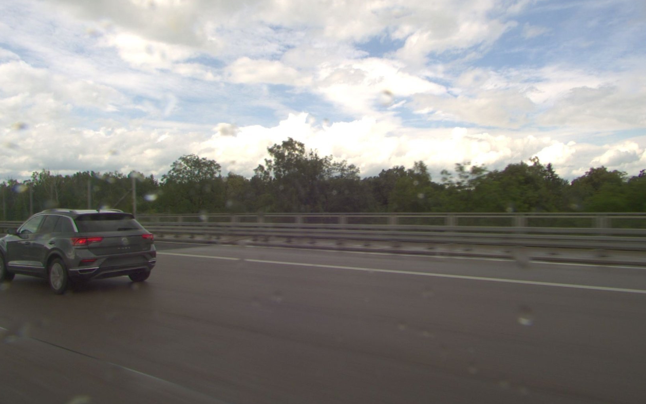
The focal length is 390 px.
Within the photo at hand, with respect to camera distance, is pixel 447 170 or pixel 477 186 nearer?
pixel 477 186

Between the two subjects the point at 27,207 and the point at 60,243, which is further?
the point at 27,207

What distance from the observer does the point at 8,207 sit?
39.6 m

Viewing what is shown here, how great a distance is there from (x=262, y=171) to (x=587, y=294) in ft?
188

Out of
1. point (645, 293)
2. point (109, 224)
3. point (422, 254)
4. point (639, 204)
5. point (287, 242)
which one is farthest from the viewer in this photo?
point (639, 204)

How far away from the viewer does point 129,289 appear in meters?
7.02

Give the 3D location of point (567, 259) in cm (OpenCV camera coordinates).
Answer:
(747, 167, 1187)

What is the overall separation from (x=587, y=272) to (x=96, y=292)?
10.9 metres

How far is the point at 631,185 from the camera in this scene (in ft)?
100

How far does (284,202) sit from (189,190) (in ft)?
66.6

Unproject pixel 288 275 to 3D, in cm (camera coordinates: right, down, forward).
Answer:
(-80, 167, 919)

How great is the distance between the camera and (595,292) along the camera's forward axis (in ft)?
24.1

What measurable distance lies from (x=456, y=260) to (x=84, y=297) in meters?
9.89

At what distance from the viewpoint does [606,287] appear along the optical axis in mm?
7897

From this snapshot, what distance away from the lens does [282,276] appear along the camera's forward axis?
29.5 feet

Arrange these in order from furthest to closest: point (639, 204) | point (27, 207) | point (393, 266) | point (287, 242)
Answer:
point (27, 207) → point (639, 204) → point (287, 242) → point (393, 266)

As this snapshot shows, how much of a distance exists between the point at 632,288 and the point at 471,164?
31.6m

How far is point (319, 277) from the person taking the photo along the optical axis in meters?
9.02

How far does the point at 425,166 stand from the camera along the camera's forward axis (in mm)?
55843

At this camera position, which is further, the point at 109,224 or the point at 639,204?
the point at 639,204

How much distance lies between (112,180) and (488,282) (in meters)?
29.0

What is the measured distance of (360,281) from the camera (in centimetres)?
833

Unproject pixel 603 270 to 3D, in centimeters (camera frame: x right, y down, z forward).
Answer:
(725, 170, 1002)
